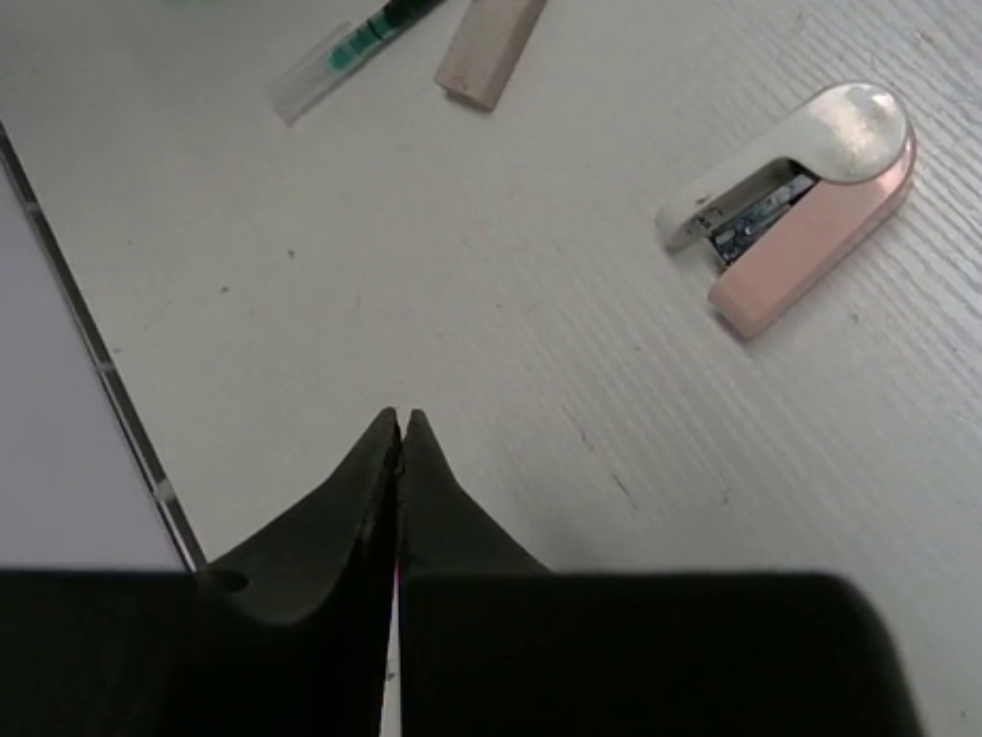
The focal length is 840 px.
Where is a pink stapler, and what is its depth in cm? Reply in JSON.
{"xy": [793, 201], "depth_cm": 21.6}
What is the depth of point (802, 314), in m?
0.232
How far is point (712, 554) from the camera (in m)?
0.238
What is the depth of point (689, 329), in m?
0.246
